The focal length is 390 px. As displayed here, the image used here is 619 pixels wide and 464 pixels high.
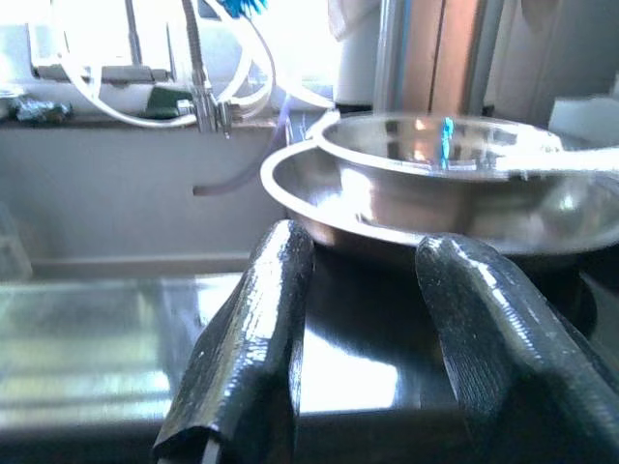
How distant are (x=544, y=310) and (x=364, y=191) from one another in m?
0.15

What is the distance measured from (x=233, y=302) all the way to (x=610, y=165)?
142 millimetres

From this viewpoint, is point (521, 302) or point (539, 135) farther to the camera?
point (539, 135)

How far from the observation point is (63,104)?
0.54 metres

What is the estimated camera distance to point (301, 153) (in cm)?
24.5

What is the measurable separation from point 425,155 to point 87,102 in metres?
0.49

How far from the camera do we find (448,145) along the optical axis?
10.50 inches

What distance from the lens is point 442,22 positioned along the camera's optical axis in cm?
35.1

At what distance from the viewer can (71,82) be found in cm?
52.9

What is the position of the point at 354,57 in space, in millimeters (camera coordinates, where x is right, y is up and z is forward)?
(52, 198, 458)

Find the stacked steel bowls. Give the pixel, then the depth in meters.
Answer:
[435,184], 0.178 meters

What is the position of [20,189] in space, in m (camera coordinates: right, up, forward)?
(-0.415, 0.050, 0.552)

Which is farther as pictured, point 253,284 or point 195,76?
point 195,76

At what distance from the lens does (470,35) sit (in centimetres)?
34.9

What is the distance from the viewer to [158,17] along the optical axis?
0.52 meters

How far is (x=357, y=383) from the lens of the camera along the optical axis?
122mm

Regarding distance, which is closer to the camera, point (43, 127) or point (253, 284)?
point (253, 284)

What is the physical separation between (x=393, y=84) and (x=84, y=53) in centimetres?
41.6
